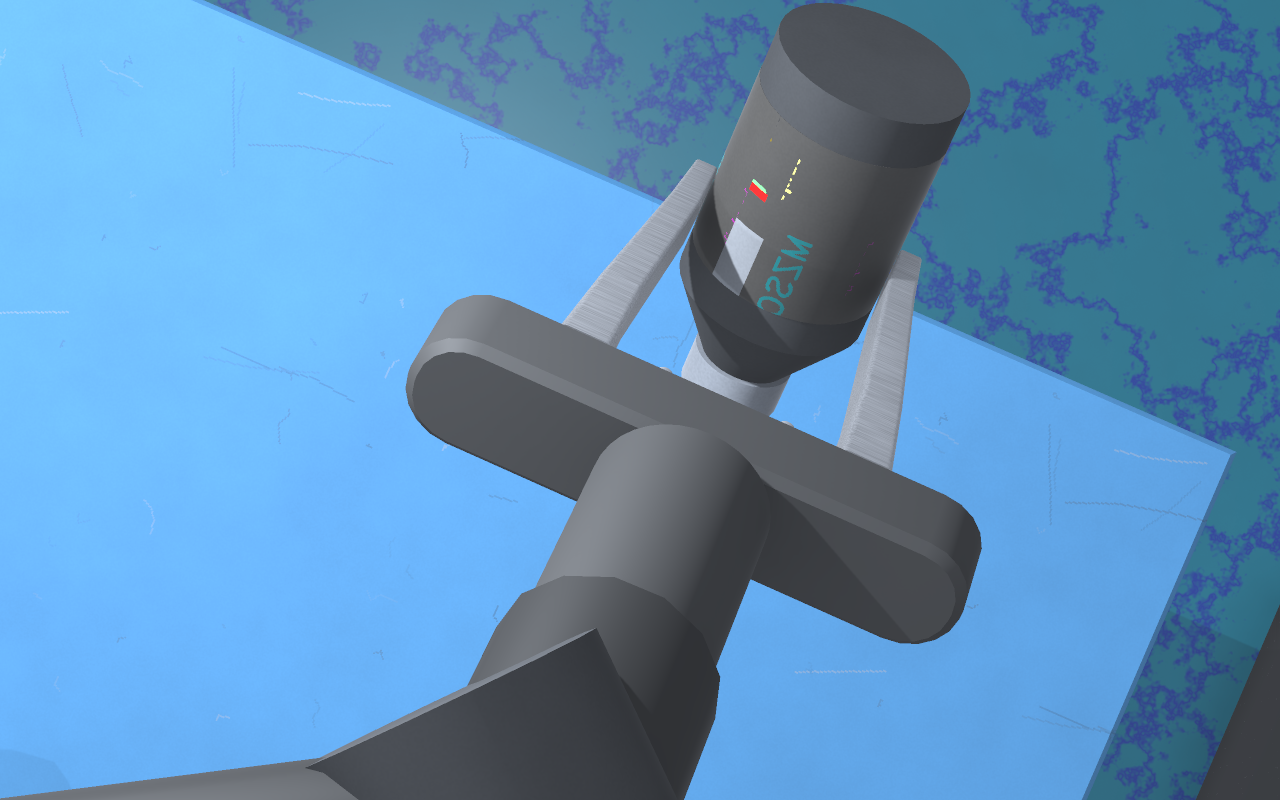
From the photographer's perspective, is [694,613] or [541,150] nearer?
[694,613]

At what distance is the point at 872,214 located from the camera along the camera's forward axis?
3.012 ft

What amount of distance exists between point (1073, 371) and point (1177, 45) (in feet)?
0.67

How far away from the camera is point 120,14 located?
4.054ft

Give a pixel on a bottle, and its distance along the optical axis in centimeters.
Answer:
(815, 196), 91.4 centimeters

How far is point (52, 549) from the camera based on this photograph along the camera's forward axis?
1228mm

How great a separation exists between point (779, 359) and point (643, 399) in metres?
0.12

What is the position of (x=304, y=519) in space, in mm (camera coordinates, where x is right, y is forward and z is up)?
(-123, 1228, -44)

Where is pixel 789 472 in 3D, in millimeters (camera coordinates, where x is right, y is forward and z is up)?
(37, 831, -18)

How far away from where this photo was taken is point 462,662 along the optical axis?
1.23 meters

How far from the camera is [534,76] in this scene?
1973mm

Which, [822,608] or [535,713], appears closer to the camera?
[535,713]

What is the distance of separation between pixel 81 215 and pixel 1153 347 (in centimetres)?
89.4

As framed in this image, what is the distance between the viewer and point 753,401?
0.97 m

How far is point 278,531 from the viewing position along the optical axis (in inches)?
48.35

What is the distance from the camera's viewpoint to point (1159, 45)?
1.97m

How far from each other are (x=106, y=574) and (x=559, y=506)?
0.552ft

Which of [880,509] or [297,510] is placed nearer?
[880,509]
